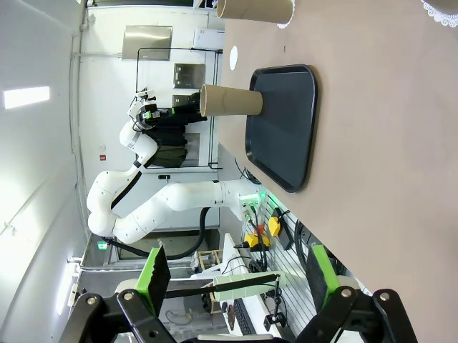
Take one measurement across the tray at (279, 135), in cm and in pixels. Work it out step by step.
Physical span ≈ 26.3 cm
Edge pixels: (275, 181), (286, 65)
Apparent span = √((286 − 275)² + (181 − 65)²) = 117 px
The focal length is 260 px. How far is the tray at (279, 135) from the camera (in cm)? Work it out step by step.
Depth = focal length × physical span ÷ apparent span = 260 × 26.3 ÷ 117 = 58.4 cm
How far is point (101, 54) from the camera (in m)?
3.599
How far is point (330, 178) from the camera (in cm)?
41.8
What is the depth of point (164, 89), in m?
4.048
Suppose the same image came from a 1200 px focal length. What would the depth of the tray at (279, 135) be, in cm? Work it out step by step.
Depth = focal length × physical span ÷ apparent span = 1200 × 26.3 ÷ 117 = 269.7 cm
